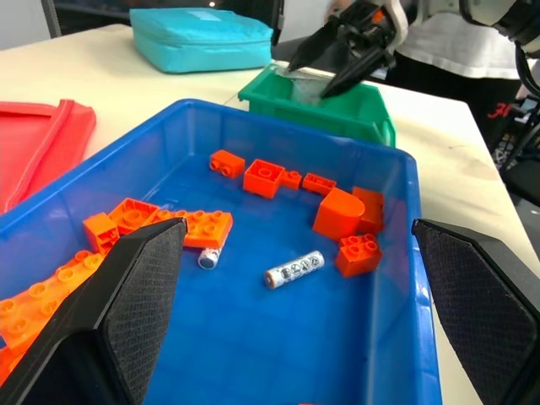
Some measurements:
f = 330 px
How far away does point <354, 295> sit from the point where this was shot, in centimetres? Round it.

Somewhere near 24 cm.

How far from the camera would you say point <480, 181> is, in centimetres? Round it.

Its depth is about 43 cm.

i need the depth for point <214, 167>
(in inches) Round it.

About 13 in from the camera.

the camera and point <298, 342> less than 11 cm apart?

no

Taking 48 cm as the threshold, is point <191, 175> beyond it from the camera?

no

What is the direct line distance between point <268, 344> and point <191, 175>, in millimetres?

Roughly 186 mm.

